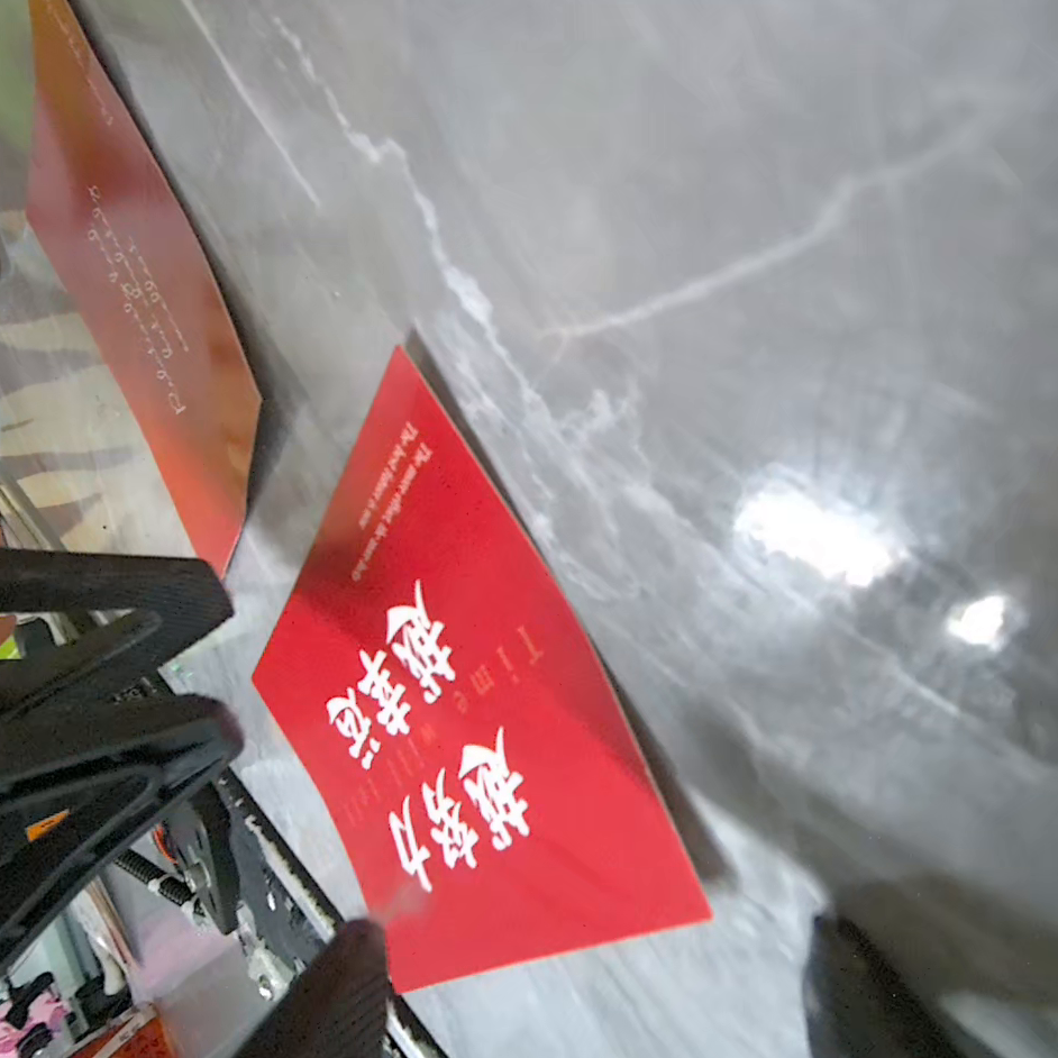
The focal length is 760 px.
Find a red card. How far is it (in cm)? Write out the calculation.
Location: (430, 682)
Opposite edges: (338, 483), (558, 952)
Size in the image = √((558 - 338)² + (952 - 483)²) = 518 px
Physical size ≈ 9.6 cm
Depth = focal length × physical size / size in the image = 760 × 9.6 / 518 = 14.1 cm
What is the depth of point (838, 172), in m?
0.07
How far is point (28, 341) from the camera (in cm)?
33.1
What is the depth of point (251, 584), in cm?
21.3
